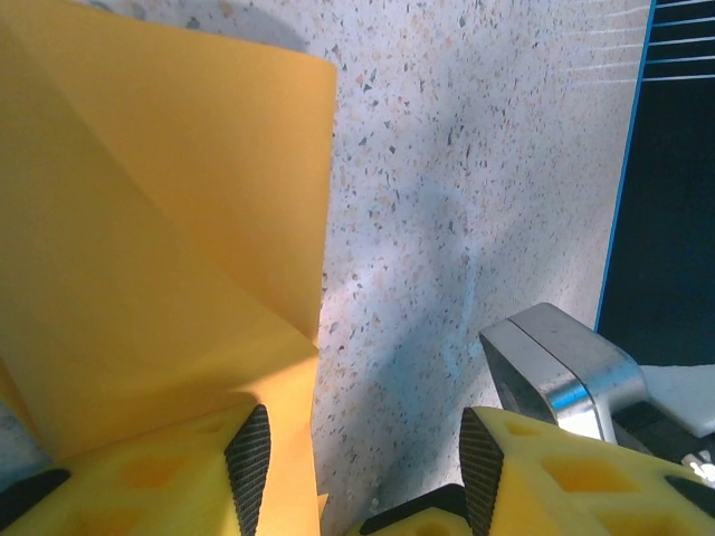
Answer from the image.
How far away does the paper @ column 144, row 257 sit from the point where this was shot? Use centimeters. Digits only.

6.9

Give the depth of the point at column 676, row 139 relative to the camera. Use centimeters. Digits only.

49.2

What is the Euclidean distance between the paper @ column 144, row 257 and the point at column 486, row 147? Use centimeters. Digits only.

14.4

From where this photo was taken, how far away is the point at column 299, row 241? Use centimeters. Digits only.

9.7

Depth check: which is nearer the camera, the point at column 486, row 147 or the point at column 191, row 102?

point at column 191, row 102

distance camera the point at column 102, row 171
Use centimeters. Digits only.

6.2

What's the camera depth reading for the point at column 276, row 74? Use centimeters. Digits only.

8.2

